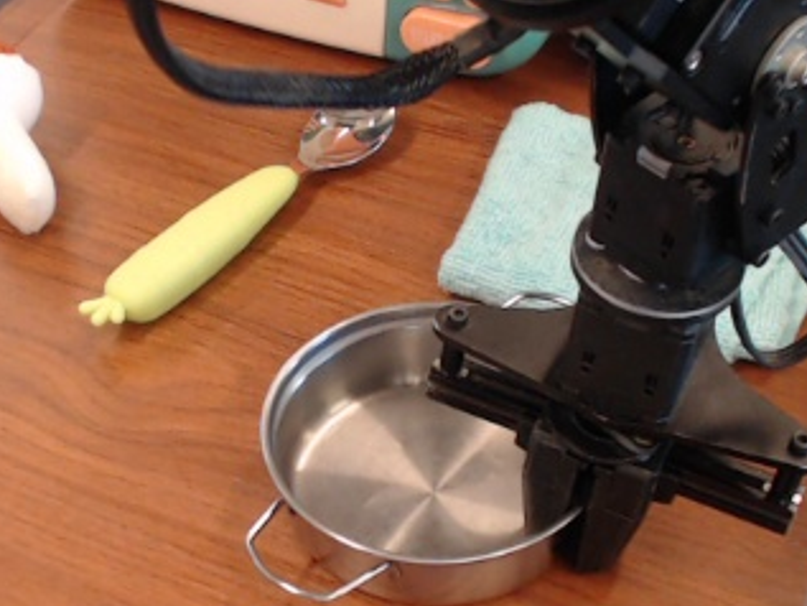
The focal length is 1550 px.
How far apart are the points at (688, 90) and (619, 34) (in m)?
0.021
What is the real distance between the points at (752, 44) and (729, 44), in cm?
0.8
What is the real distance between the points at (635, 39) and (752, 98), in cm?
3.7
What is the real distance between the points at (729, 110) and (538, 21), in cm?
6.5
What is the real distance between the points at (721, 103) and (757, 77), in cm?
0.9
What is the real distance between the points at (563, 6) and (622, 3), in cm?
0.9
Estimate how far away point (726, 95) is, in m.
0.292
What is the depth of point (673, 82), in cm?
27.7
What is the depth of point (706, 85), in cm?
28.5
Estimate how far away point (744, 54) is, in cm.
28.8
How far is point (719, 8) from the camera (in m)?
0.277
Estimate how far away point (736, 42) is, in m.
0.283
